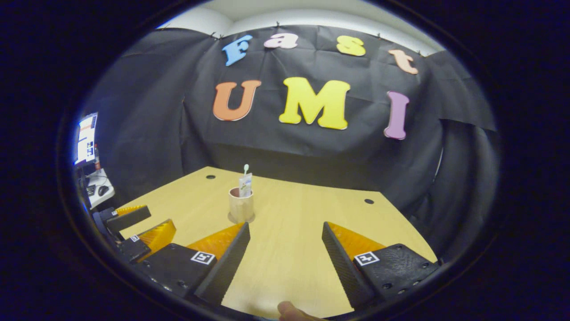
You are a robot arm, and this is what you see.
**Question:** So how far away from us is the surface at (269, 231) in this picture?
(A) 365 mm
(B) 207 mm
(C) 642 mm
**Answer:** A

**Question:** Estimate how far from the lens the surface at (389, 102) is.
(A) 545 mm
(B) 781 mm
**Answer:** A

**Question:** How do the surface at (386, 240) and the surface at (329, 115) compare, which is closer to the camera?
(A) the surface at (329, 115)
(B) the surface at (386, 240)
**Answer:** B

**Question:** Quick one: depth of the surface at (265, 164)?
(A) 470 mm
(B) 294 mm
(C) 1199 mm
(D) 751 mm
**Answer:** D

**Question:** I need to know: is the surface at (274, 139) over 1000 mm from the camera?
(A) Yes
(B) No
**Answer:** B

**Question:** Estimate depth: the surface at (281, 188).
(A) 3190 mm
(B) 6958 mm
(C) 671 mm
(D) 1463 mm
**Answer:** C

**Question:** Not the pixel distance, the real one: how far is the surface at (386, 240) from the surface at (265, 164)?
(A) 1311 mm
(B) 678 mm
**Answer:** B

